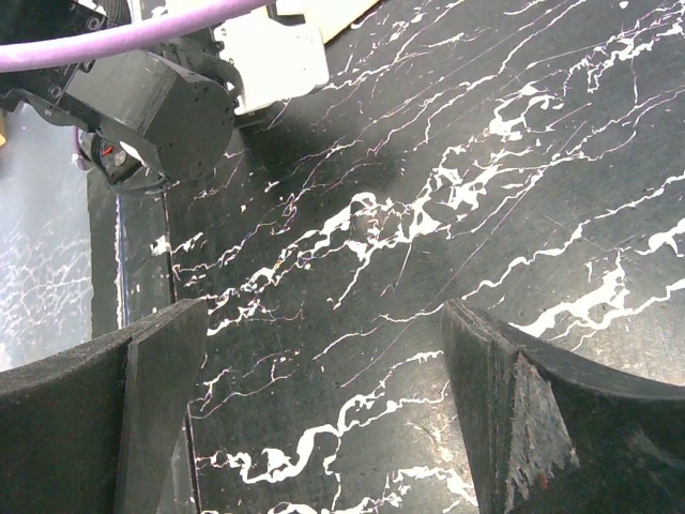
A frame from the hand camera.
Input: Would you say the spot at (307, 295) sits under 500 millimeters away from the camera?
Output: yep
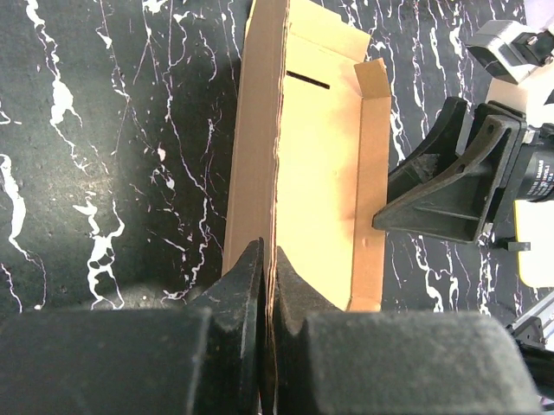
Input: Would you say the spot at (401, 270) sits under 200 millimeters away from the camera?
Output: nope
